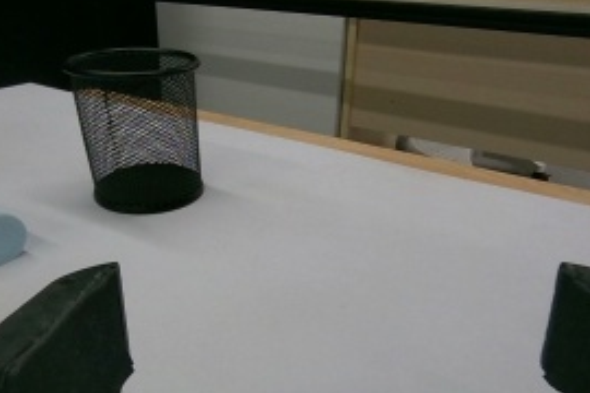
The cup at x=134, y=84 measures 78 mm across.
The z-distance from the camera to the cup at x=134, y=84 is 294 mm.
